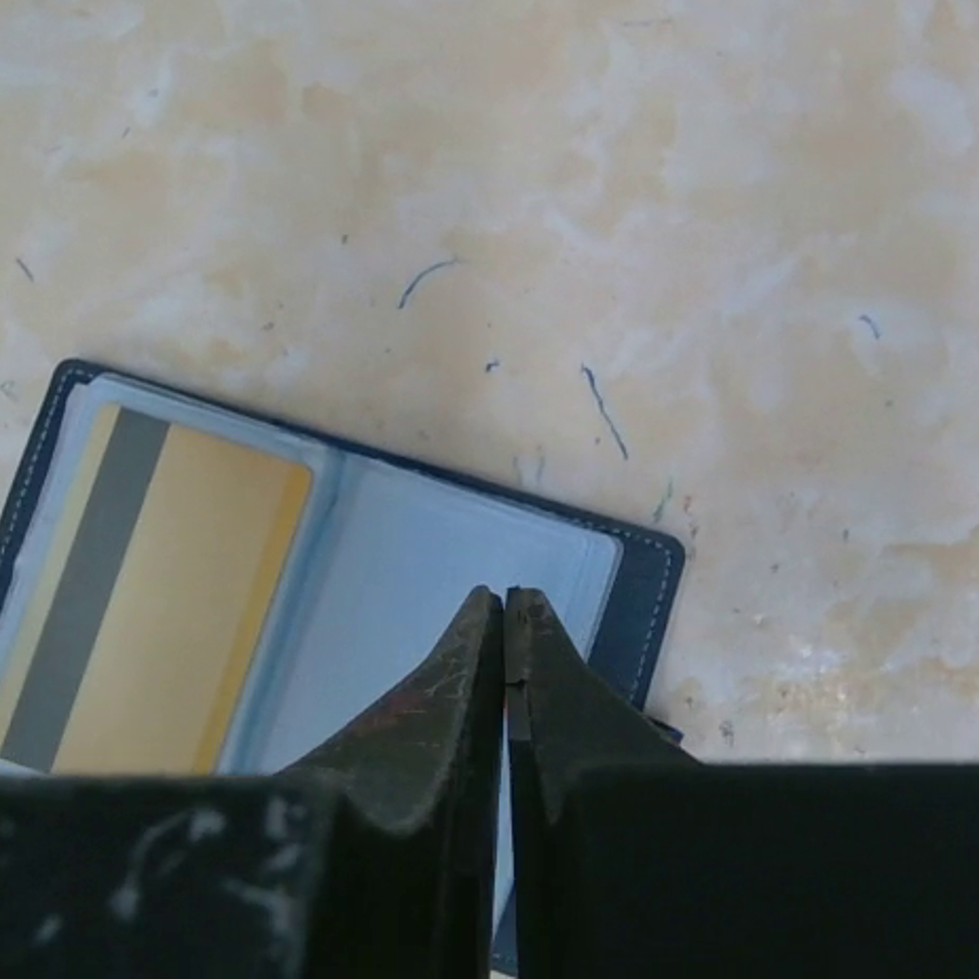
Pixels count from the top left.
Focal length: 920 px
Would the gripper still be short of the yellow-gold credit card seen at (180, 508) after advancing 3 cm in the direction it points? Yes.
Is the yellow-gold credit card seen at (180, 508) on the left or right of the gripper as seen in the photo? Left, as far as I can tell.
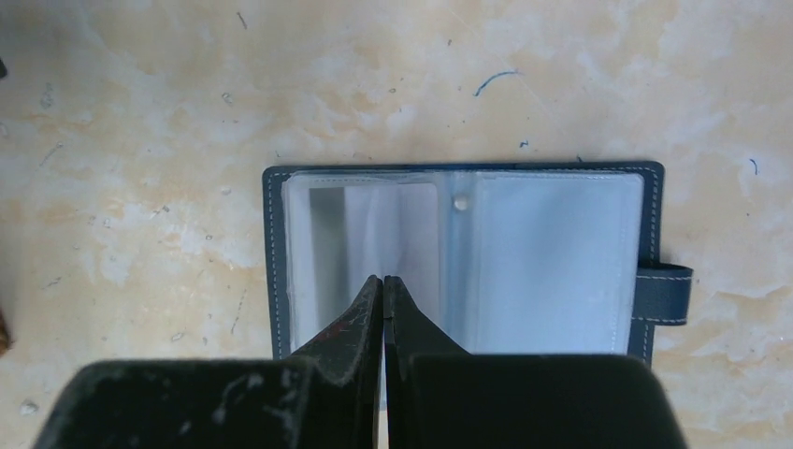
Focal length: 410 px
Would the gripper still be short of the card holder seen at (576, 210) after advancing 5 cm in the direction it points? No.
Is the card holder seen at (576, 210) on the left or right of the gripper as seen in the photo? Right, as far as I can tell.
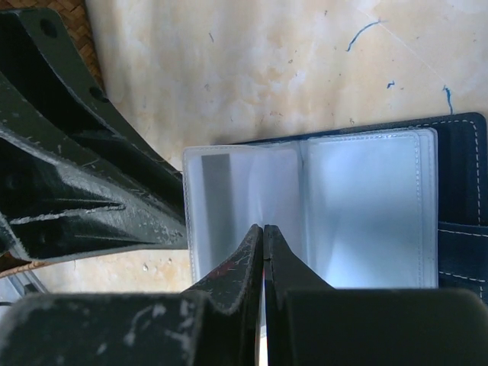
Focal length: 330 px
Would the gripper still be short of the brown wicker basket seen at (78, 24) after advancing 50 cm in the direction it points? No.
Is the brown wicker basket seen at (78, 24) on the left or right of the gripper as seen in the photo? Left, as far as I can tell.
